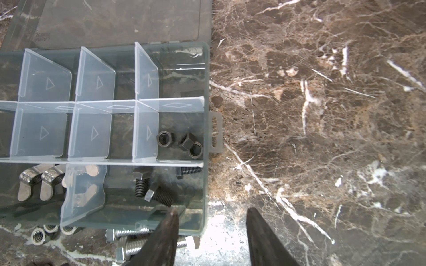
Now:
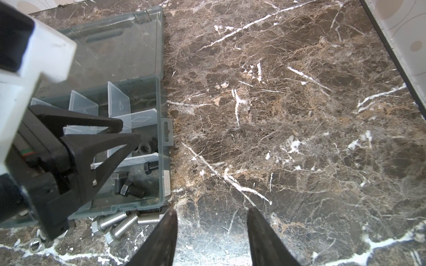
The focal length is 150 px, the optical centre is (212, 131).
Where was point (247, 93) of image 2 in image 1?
[322, 89]
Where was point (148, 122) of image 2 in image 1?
[184, 109]
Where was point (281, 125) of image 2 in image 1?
[364, 143]
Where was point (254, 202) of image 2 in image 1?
[311, 237]
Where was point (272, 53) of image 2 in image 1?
[367, 35]
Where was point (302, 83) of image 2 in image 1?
[405, 89]
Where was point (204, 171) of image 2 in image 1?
[250, 186]
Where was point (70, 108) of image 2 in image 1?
[80, 72]
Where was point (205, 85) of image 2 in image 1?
[263, 68]
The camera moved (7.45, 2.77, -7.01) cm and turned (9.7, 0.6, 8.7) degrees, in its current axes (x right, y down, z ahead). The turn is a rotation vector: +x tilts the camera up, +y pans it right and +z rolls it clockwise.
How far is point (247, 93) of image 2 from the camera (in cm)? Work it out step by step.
In image 1: (322, 89)
Lens distortion: small
Without the rotation = (322, 89) rotated by (-9.7, -0.6, -8.7) degrees = (310, 100)
Shift in x = 310 - 247 = 63 px
Pixels from centre = 310 - 212 = 98 px
Depth = (focal length * move right - pixels from centre * move ahead) / shift = (150 * 7.45 - 98 * (-7.01)) / 63 = (1117.5 - (-686.98)) / 63 = 1804.48 / 63 = 28.6 cm
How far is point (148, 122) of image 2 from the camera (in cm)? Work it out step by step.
In image 1: (184, 109)
Lens distortion: small
Without the rotation = (184, 109) rotated by (-9.7, -0.6, -8.7) degrees = (182, 139)
Shift in x = 182 - 148 = 34 px
Pixels from centre = 182 - 212 = -30 px
Depth = (focal length * move right - pixels from centre * move ahead) / shift = (150 * 7.45 - (-30) * (-7.01)) / 34 = (1117.5 - 210.3) / 34 = 907.2 / 34 = 26.7 cm
